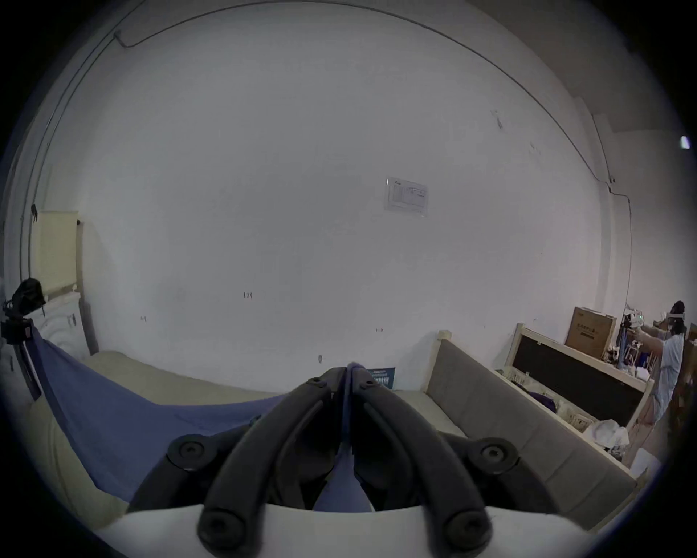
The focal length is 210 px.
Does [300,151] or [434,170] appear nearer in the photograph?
[300,151]

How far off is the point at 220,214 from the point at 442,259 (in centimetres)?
105.3

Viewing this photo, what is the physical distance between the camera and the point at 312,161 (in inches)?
30.67

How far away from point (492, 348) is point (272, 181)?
1.62 m

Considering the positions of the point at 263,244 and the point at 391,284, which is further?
the point at 391,284

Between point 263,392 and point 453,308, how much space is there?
1059mm

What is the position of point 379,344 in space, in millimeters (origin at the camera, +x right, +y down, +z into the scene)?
(147, 315, 959)

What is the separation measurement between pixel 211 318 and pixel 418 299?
3.201ft

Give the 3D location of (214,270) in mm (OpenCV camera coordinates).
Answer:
(-574, -37, 760)

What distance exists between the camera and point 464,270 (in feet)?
3.29

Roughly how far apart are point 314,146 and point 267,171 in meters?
0.23

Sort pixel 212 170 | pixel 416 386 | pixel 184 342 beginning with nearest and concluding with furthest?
1. pixel 212 170
2. pixel 184 342
3. pixel 416 386

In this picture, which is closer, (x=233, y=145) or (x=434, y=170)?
(x=233, y=145)

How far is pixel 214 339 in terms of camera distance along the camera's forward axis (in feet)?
2.61

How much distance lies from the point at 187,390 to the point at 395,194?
133.4cm

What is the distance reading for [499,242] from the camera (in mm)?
1033

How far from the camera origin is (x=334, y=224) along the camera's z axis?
83.9 centimetres

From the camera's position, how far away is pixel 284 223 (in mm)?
798

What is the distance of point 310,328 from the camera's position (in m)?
0.88

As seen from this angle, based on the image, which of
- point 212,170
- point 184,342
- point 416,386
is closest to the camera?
point 212,170

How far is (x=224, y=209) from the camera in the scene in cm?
73.4

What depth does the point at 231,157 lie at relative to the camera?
2.296ft

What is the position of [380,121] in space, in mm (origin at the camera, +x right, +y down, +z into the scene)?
(152, -762, 801)
